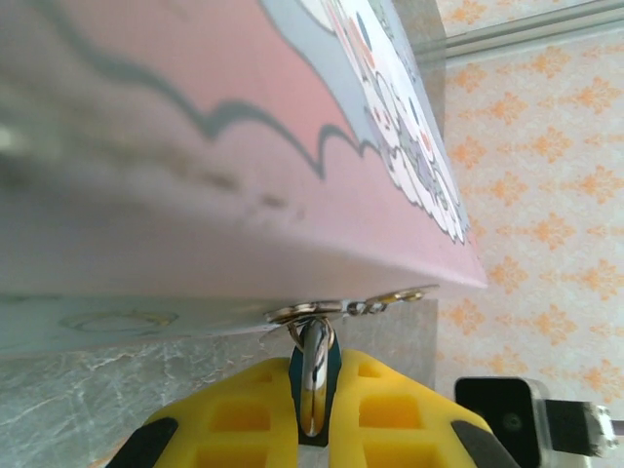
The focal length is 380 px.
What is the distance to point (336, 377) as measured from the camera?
0.259 feet

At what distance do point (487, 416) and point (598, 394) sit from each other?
480 mm

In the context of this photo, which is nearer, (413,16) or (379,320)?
(379,320)

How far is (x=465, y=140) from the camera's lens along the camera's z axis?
2.221 ft

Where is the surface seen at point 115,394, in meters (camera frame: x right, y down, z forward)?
(-0.066, 0.055, 0.131)

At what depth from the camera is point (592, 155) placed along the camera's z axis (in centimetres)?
58.3

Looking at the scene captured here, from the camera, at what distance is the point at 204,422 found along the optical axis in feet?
0.209

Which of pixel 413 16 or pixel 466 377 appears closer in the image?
pixel 466 377

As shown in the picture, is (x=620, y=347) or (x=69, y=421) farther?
(x=620, y=347)

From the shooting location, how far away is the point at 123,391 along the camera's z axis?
0.133 meters

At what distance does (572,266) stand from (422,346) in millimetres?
274

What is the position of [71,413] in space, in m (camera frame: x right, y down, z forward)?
(-0.073, 0.056, 0.118)

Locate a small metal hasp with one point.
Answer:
(322, 312)

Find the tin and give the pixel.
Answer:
(245, 146)

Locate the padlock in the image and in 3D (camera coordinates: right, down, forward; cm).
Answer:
(312, 402), at (0.1, 3.2, 7.3)

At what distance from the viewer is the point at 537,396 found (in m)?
0.190

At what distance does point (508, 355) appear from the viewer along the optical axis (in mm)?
595

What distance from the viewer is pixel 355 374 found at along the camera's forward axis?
3.15 inches

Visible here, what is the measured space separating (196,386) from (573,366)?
0.599 m

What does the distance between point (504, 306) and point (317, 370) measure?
627 millimetres
